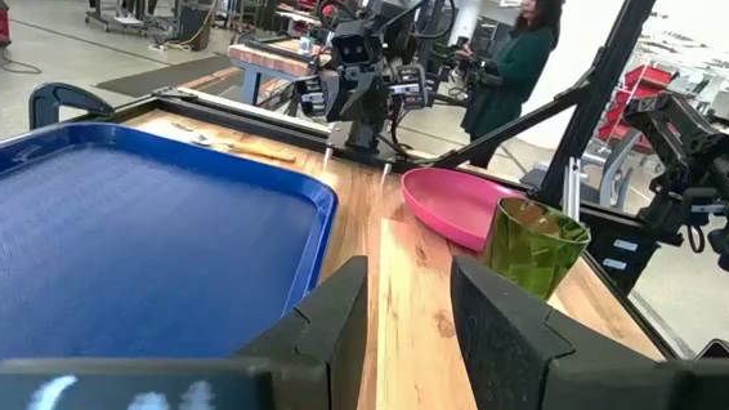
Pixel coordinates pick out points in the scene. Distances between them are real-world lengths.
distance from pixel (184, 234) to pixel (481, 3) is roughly 415.1 cm
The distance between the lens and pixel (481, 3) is 386.5 cm.
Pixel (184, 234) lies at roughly 41.7 cm from the camera.
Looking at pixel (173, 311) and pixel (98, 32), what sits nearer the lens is pixel (173, 311).
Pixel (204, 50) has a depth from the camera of 482.3 cm.
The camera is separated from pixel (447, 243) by 54.9 cm.
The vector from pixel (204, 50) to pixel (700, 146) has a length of 505.6 cm.
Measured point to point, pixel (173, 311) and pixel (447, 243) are 34.4 cm apart.
